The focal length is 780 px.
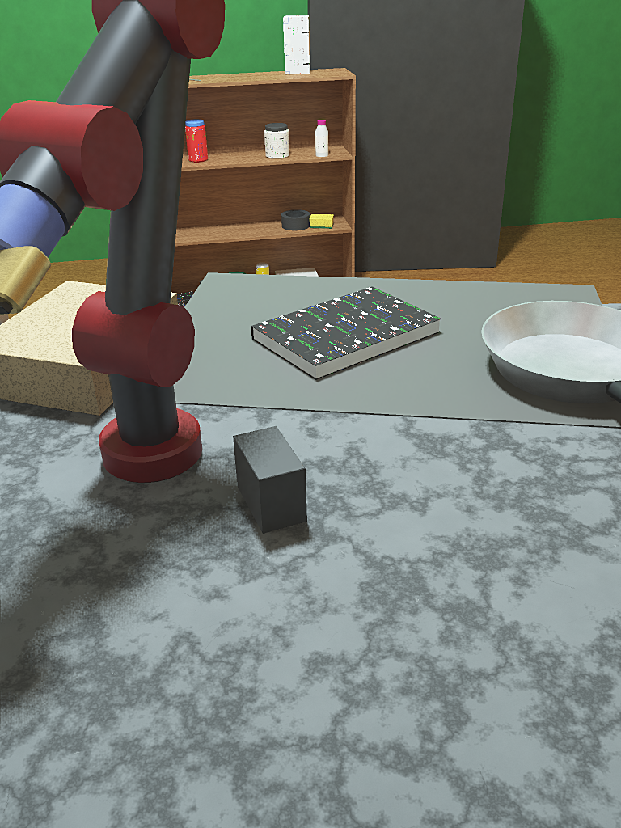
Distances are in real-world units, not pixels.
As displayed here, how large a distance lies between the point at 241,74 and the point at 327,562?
2.478 m

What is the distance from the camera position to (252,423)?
0.961m

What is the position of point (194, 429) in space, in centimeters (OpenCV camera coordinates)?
(-13.2, 1.8, 88.7)

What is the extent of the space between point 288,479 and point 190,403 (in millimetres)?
285

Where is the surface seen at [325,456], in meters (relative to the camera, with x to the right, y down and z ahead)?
(0.017, 0.049, 0.897)

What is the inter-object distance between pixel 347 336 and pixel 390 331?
64 millimetres

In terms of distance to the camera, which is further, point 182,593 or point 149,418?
point 149,418

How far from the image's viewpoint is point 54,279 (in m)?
3.416

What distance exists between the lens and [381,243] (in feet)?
10.950

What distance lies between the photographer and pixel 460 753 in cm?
57.2

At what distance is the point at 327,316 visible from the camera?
1163 mm

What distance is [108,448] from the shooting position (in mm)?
859

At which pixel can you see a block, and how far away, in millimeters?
(270, 479), 753 millimeters

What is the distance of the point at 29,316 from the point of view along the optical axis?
3.519 feet

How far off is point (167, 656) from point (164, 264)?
1.257 ft

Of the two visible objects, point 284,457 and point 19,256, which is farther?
point 284,457

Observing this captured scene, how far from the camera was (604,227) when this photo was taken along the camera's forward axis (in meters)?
3.818

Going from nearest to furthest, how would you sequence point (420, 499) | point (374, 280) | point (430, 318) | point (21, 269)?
point (21, 269) < point (420, 499) < point (430, 318) < point (374, 280)
